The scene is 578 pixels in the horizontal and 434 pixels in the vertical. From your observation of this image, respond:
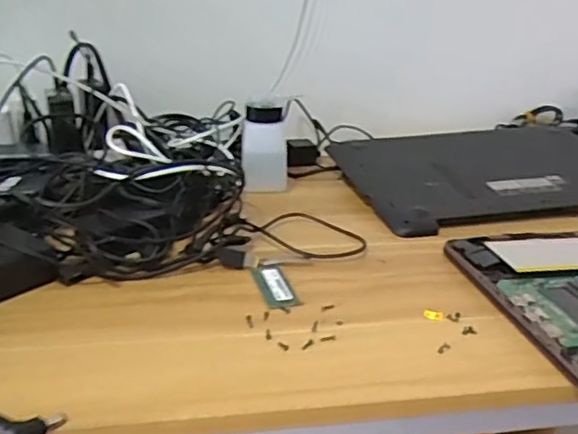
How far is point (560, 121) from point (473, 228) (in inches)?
15.05

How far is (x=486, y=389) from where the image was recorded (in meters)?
0.390

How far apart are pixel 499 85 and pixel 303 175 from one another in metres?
0.517

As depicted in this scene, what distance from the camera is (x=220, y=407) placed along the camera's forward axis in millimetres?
369

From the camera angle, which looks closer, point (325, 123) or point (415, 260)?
point (415, 260)

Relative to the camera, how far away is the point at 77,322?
0.450 metres

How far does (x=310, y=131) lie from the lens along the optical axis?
911 mm

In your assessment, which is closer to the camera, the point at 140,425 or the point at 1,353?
the point at 140,425

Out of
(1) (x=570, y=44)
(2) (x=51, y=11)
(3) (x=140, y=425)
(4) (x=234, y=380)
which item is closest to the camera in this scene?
(3) (x=140, y=425)

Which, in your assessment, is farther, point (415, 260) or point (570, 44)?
point (570, 44)

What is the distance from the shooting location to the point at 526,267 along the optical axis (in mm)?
513

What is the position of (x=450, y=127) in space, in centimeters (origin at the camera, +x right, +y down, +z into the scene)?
(32.5, -18.0, 120.6)

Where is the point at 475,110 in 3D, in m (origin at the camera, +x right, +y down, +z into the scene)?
(0.362, -0.208, 1.164)

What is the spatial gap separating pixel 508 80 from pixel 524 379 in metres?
0.804

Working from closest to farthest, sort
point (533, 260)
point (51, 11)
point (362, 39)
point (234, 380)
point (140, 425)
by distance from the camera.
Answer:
point (140, 425) → point (234, 380) → point (533, 260) → point (51, 11) → point (362, 39)

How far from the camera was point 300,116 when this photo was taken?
89.1 cm

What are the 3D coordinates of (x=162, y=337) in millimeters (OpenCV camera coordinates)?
(-92, 88, 438)

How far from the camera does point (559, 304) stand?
1.516ft

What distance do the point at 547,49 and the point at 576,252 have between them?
56.7 centimetres

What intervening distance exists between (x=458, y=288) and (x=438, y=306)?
1.81 inches

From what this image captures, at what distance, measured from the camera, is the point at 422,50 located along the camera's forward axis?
1.056m

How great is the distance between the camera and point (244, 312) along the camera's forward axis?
1.533 ft

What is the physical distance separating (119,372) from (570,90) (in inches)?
38.52
